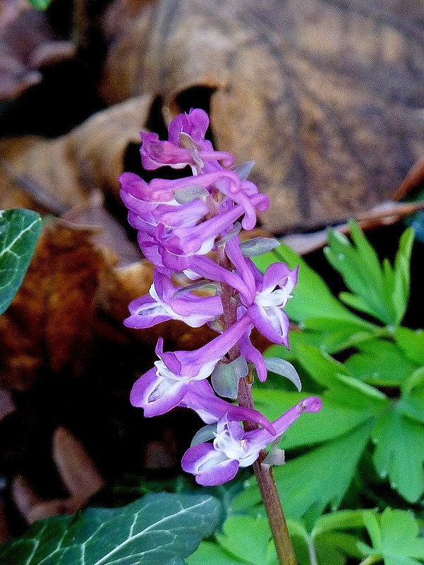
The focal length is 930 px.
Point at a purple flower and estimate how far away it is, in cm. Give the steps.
Location: (237, 445)
Endpoints: (186, 471), (320, 400)
Size in the image = √((320 − 186)² + (471 − 400)²) = 152 px
Real size ≈ 2.4 cm
Distance from the camera = focal length × real size ÷ size in the image = 930 × 2.4 ÷ 152 = 14.7 cm
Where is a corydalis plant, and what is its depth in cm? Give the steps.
Location: (229, 304)
Endpoints: (183, 116), (289, 561)
Size in the image = √((289 − 183)² + (561 − 116)²) = 457 px
Real size ≈ 7.0 cm
Distance from the camera = focal length × real size ÷ size in the image = 930 × 7.0 ÷ 457 = 14.2 cm
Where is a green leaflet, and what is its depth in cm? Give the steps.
Location: (314, 476)
Endpoints: (238, 510), (367, 441)
Size in the image = √((367 − 238)² + (510 − 441)²) = 146 px
Real size ≈ 2.9 cm
Distance from the camera = focal length × real size ÷ size in the image = 930 × 2.9 ÷ 146 = 18.5 cm
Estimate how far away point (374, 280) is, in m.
0.206
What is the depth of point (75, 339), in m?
0.239
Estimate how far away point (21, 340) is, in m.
0.234
